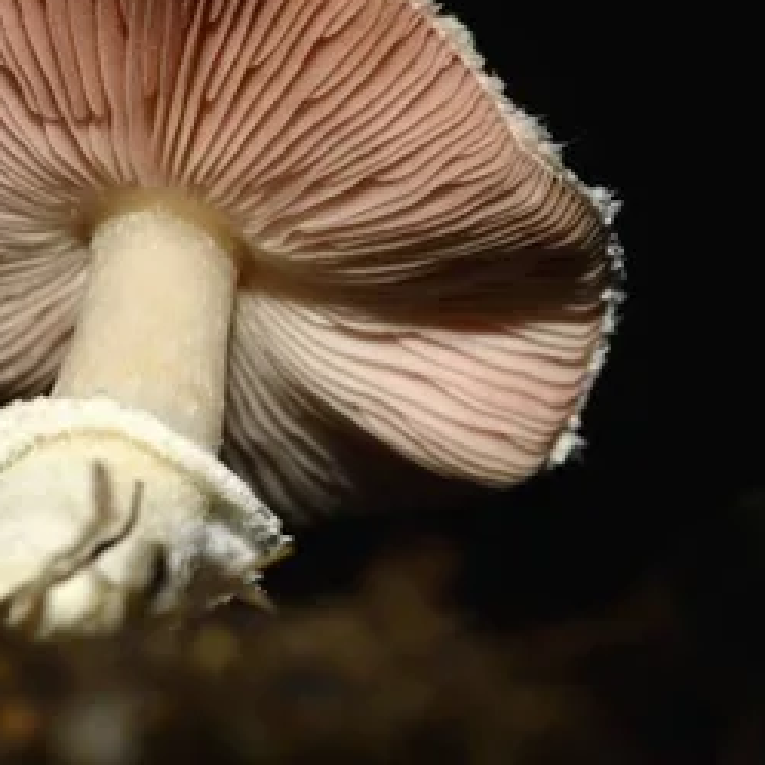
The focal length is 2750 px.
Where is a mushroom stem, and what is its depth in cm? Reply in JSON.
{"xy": [158, 317], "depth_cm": 24.0}
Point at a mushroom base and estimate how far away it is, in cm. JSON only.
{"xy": [90, 520], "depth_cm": 21.8}
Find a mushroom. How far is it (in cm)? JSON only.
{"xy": [152, 216], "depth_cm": 24.7}
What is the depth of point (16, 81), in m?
0.237
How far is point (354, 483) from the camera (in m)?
0.283
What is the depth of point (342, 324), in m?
0.264
